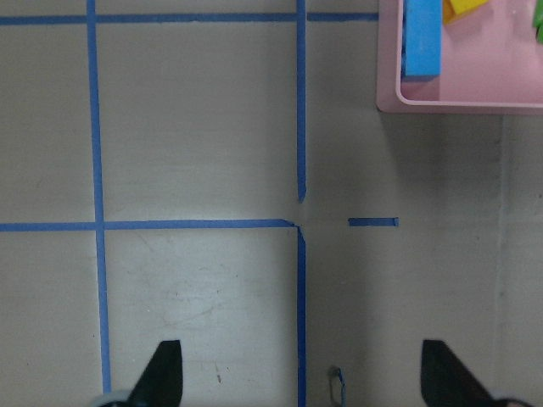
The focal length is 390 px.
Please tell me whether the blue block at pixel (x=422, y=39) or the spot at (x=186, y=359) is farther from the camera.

the spot at (x=186, y=359)

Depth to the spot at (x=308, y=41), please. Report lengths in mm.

roughly 455 millimetres

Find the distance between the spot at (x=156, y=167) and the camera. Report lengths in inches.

roughly 18.3 inches

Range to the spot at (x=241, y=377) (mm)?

roughly 486 millimetres

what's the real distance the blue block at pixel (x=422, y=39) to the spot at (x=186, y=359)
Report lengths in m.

roughly 0.458 metres

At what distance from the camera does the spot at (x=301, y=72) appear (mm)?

roughly 458 millimetres

